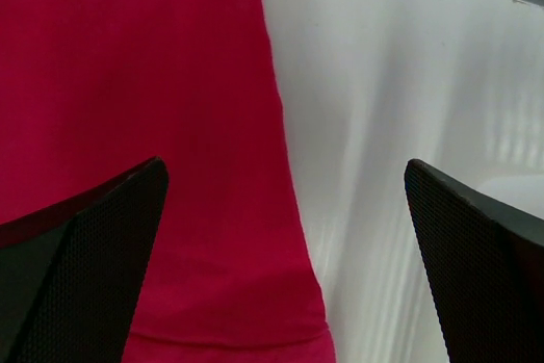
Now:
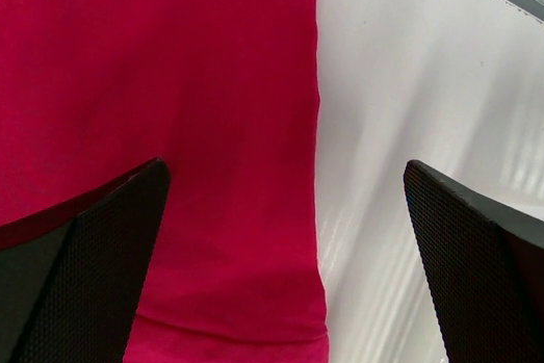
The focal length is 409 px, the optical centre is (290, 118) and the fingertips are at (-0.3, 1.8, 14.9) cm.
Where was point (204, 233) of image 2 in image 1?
[194, 249]
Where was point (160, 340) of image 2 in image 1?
[164, 357]
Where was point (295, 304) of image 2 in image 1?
[293, 305]
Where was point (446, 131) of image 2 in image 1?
[420, 114]
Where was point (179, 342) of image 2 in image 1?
[182, 357]
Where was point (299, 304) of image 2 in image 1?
[296, 304]
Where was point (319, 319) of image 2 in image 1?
[319, 317]
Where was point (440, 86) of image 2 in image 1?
[405, 72]
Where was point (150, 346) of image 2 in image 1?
out of view
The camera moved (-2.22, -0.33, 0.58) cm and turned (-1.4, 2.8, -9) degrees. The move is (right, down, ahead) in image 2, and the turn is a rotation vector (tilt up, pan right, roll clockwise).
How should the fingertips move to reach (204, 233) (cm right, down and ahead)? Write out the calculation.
Match in image 1: (194, 249)
Lens distortion: small
With the camera's turn undone = (194, 249) rotated by (1.4, -2.8, 9) degrees = (155, 222)
Disparity in x = 155 - 204 = -49 px
Pixels from centre = 155 - 290 = -135 px
Depth = (focal length × move right - pixels from centre × move ahead) / disparity = (409 × (-2.22) - (-135) × 0.58) / (-49) = (-907.98 - (-78.3)) / (-49) = -829.68 / (-49) = 16.9 cm
Right of the camera = (x - centre x) × depth / focal length = (204 - 290) × 16.9 / 409 = -3.6 cm
Down from the camera = (y - centre y) × depth / focal length = (233 - 118) × 16.9 / 409 = 4.8 cm
Offset = (right, down, depth) - fingertips = (-3.6, 4.8, 16.9) - (-0.3, 1.8, 14.9) = (-3.3, 3.0, 2.0) cm
Between the fingers? no
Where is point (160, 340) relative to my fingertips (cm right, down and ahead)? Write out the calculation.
Match in image 1: (164, 357)
Lens distortion: small
With the camera's turn undone = (164, 357) rotated by (1.4, -2.8, 9) degrees = (108, 324)
Disparity in x = 108 - 160 = -52 px
Pixels from centre = 108 - 290 = -182 px
Depth = (focal length × move right - pixels from centre × move ahead) / disparity = (409 × (-2.22) - (-182) × 0.58) / (-52) = (-907.98 - (-105.56)) / (-52) = -802.42 / (-52) = 15.4 cm
Right of the camera ≈ -5.0 cm
Down from the camera ≈ 8.5 cm
Offset = (right, down, depth) - fingertips = (-5.0, 8.5, 15.4) - (-0.3, 1.8, 14.9) = (-4.7, 6.7, 0.5) cm
Between the fingers? no
